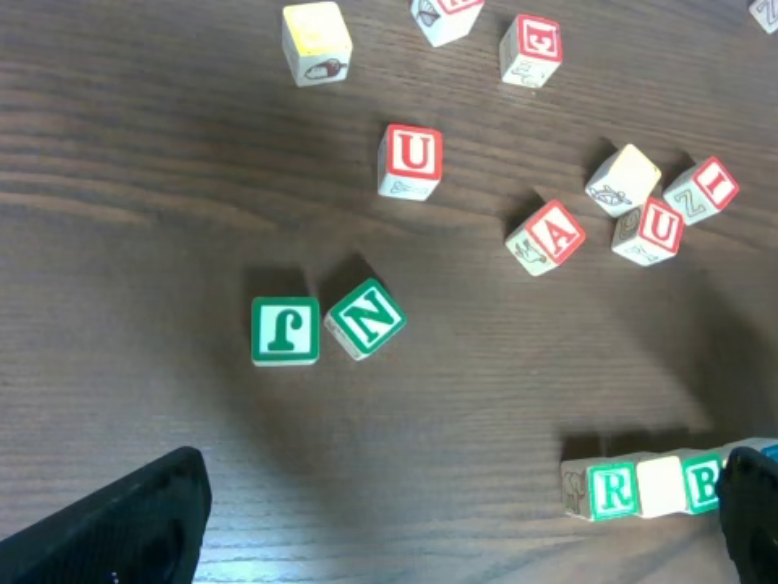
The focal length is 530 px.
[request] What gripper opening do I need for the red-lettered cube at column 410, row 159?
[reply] 3.4 centimetres
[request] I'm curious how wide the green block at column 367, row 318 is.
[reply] 3.3 centimetres
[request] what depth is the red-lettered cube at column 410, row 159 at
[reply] 28.6 centimetres
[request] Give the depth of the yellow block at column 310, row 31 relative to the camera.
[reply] 28.1 centimetres
